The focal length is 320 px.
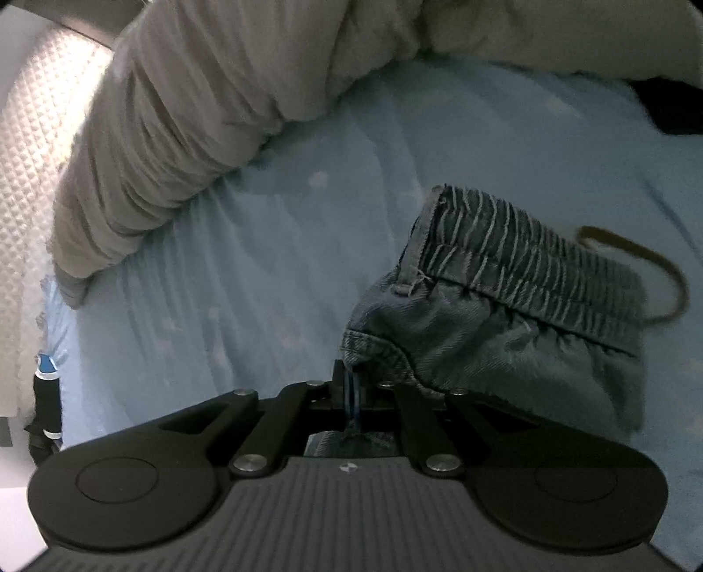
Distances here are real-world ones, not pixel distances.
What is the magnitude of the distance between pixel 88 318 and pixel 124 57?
2.020ft

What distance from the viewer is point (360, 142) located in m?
0.294

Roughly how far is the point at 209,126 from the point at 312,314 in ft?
0.671

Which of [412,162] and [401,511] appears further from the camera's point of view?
[412,162]

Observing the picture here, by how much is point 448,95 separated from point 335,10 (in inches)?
5.34

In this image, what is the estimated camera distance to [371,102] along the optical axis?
293mm

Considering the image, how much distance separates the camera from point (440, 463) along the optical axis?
0.177ft

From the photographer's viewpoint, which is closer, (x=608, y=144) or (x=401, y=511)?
(x=401, y=511)

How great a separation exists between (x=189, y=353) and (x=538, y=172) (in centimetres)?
42.8

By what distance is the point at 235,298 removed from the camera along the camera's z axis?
0.346 m

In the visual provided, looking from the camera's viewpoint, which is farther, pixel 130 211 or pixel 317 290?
pixel 130 211

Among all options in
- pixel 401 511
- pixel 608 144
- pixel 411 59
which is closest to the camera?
pixel 401 511

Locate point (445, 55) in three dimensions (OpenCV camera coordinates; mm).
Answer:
(101, -234, 261)

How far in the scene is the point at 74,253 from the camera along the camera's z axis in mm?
393

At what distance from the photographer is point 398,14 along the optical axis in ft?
0.593

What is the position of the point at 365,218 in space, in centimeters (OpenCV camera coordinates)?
(1.7, -5.9, 28.4)

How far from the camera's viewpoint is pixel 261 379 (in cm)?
32.0

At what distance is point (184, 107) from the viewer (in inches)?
9.56

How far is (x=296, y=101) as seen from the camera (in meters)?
0.253

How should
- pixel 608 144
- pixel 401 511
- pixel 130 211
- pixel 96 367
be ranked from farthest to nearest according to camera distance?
pixel 96 367, pixel 130 211, pixel 608 144, pixel 401 511

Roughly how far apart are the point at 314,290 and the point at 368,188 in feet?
0.346

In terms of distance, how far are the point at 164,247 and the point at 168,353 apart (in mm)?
156

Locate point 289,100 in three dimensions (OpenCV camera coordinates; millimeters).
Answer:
(-49, -161, 250)
